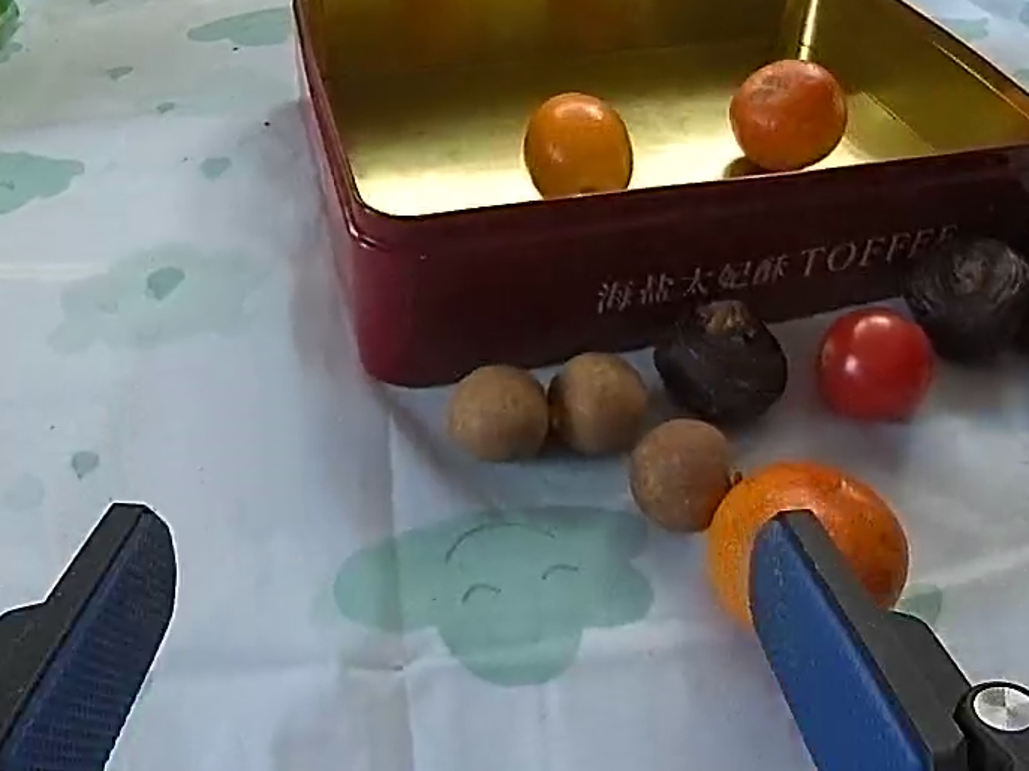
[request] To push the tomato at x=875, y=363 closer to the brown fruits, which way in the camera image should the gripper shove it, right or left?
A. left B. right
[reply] A. left
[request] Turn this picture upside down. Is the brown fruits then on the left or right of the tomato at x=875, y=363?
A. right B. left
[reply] A. right
